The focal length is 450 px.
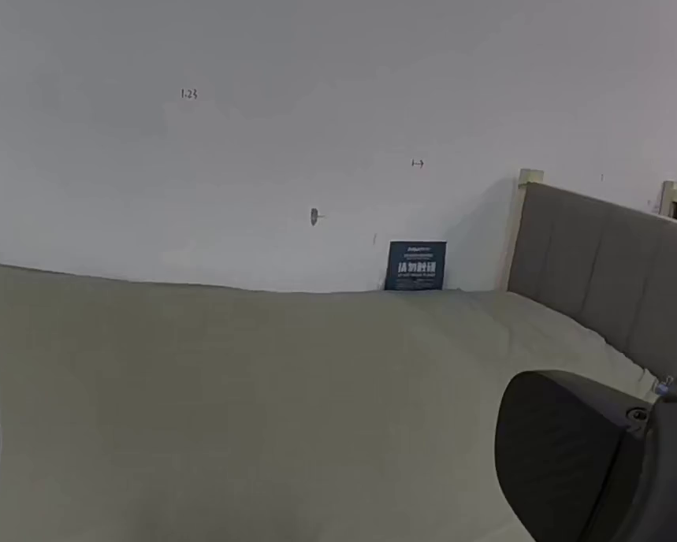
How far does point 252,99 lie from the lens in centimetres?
101.0

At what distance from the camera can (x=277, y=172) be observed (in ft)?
3.573

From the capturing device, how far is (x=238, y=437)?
0.599 meters

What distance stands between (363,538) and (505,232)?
1.059m

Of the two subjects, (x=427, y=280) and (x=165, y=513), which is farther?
(x=427, y=280)

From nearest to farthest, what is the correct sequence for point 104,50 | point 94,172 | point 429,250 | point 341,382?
point 341,382 < point 104,50 < point 94,172 < point 429,250

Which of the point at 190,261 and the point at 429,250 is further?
the point at 429,250

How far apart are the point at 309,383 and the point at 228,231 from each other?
0.507m

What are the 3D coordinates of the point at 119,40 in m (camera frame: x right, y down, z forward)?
(-0.519, -0.537, 0.874)

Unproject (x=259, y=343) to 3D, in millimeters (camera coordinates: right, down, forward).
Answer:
(-148, 143, 865)

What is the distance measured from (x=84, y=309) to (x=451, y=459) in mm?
745

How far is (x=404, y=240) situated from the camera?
124.6 cm

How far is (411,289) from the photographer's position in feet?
4.271

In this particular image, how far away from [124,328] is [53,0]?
81.6cm

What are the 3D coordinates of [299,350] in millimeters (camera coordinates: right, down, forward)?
(-71, 155, 862)

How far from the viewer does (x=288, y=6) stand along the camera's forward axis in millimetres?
952

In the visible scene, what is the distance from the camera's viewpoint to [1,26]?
0.772m

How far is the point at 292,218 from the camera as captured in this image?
1.140 m

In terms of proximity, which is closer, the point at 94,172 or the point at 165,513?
the point at 165,513

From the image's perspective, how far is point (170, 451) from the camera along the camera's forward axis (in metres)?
0.540

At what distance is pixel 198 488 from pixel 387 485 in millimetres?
231

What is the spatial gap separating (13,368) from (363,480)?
548mm

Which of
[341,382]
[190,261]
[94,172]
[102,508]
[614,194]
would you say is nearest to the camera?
[102,508]
